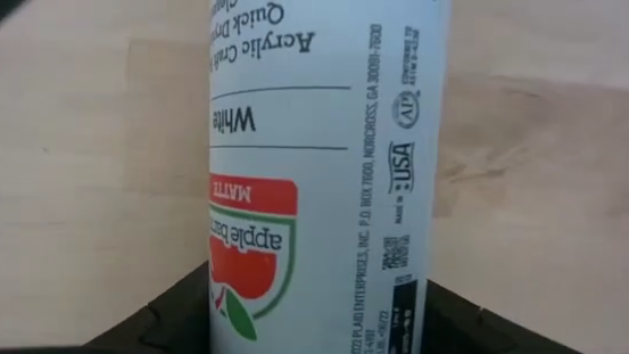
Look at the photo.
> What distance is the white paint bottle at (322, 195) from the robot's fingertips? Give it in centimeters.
5.3 cm
